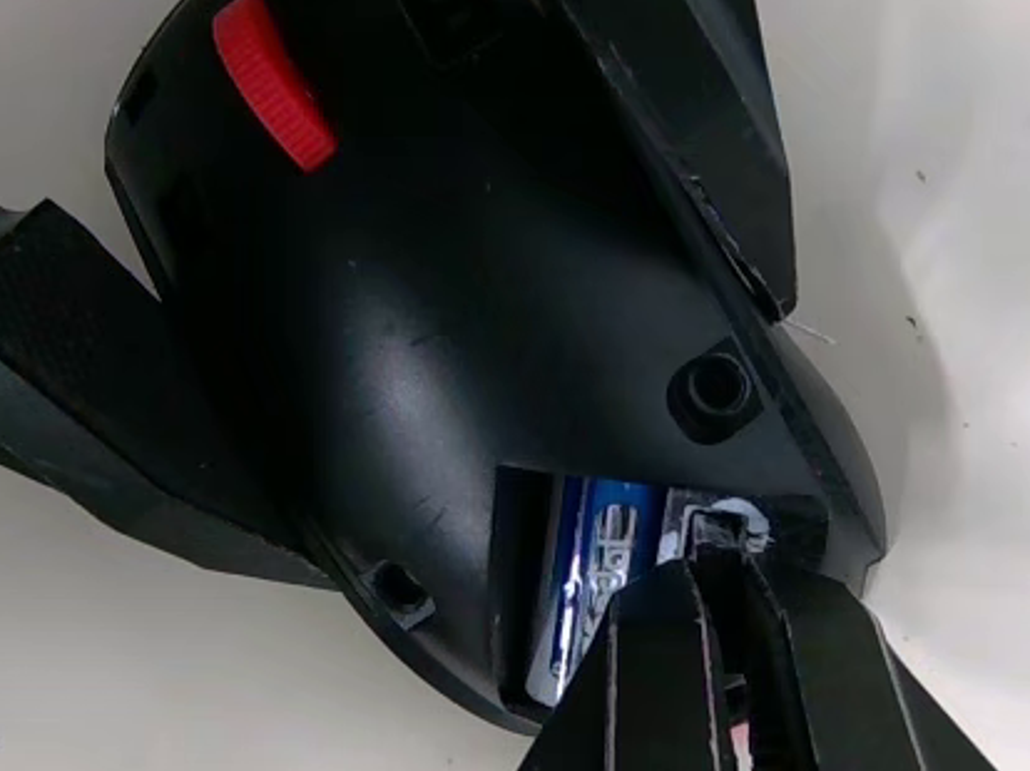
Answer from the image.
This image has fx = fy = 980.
**Question:** What's the physical length of the red scroll wheel?
**Answer:** My estimate is 0.7 in.

**Question:** What distance separates the battery from the red scroll wheel?
**Answer:** Roughly 2.4 in.

